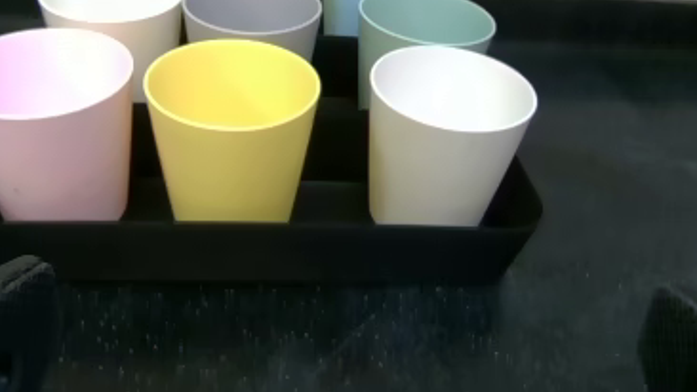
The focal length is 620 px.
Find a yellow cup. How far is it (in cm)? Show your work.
Location: (231, 88)
Opposite edges: (228, 218), (232, 40)
Size in pixels = √((232 - 228)² + (218 - 40)²) = 178 px
True size ≈ 9.0 cm
Distance from the camera = focal length · true size / size in pixels = 620 · 9.0 / 178 = 31.3 cm
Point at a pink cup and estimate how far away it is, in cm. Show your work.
Location: (37, 92)
Opposite edges: (37, 29), (37, 219)
Size in pixels = 219 - 29 = 190 px
True size ≈ 9.1 cm
Distance from the camera = focal length · true size / size in pixels = 620 · 9.1 / 190 = 29.7 cm
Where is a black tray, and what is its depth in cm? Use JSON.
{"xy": [328, 248], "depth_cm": 28.9}
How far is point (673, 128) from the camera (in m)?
0.448
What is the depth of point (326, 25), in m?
0.450
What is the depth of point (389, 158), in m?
0.293
